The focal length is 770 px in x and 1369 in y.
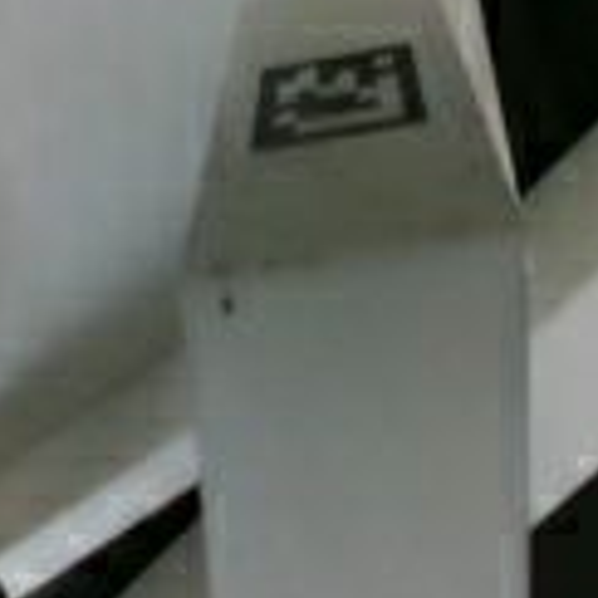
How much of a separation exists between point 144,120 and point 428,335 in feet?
0.334

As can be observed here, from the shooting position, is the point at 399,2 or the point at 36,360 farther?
the point at 36,360

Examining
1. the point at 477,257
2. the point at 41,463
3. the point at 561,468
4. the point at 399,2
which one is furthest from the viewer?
the point at 41,463

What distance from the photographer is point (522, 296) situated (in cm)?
6.7

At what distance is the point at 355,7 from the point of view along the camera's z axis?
0.122 meters

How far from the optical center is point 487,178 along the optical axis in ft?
0.240

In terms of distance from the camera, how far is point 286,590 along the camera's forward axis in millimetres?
75

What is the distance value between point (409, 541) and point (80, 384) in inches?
4.56

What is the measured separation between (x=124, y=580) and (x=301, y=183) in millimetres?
122

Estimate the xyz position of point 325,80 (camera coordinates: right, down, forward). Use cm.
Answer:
(0.3, -1.6, 10.0)

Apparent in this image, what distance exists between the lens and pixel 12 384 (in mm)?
172

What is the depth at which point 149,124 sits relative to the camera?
0.519 feet

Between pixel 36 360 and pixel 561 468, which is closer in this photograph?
pixel 561 468

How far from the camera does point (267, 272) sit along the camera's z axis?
0.068 meters

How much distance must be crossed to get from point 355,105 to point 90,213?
0.088 m

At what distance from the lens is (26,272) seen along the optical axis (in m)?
0.166

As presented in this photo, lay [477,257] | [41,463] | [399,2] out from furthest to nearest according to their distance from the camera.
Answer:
[41,463]
[399,2]
[477,257]

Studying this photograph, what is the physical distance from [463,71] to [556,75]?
0.069 m

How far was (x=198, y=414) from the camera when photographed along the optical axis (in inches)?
2.81

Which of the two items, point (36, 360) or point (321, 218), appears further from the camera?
point (36, 360)

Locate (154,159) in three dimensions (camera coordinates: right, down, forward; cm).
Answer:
(-3.0, -1.6, 16.0)

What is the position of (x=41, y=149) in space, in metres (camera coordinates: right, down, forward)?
(-0.054, -0.018, 0.160)

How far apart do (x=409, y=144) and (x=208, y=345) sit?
2.6 centimetres
